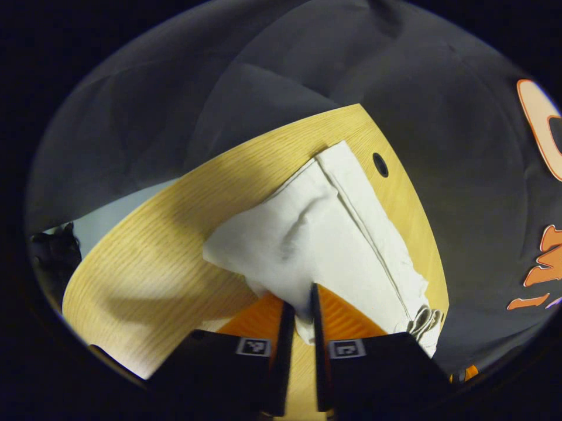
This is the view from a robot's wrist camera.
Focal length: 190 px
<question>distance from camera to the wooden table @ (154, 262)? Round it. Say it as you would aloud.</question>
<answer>Nine centimetres.</answer>
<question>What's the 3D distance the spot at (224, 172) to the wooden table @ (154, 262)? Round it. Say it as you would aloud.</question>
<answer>Eight centimetres.</answer>
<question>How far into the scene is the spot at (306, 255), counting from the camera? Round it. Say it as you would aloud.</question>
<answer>Thirteen centimetres.</answer>
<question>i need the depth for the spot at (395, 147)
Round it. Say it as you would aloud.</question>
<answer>Thirty-four centimetres.</answer>
